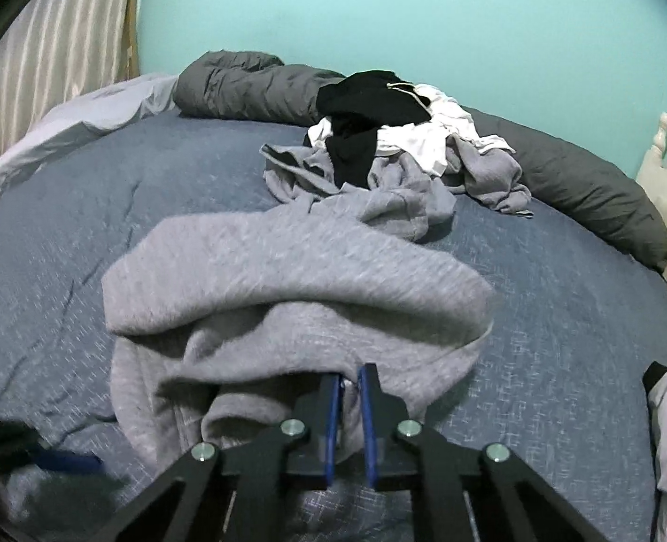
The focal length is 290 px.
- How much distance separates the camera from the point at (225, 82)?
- 74 cm
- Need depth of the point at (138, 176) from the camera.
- 47 cm
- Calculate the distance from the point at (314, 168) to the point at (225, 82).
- 62 cm
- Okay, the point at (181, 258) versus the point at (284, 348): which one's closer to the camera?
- the point at (284, 348)
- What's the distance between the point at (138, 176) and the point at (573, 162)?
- 104 cm
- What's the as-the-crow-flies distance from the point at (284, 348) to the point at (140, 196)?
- 45 cm
